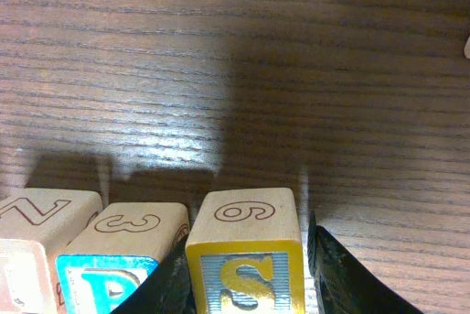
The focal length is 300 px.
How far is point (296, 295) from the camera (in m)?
0.08
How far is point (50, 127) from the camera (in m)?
0.10
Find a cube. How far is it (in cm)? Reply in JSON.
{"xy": [244, 246], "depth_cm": 7.6}
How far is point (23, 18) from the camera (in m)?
0.09
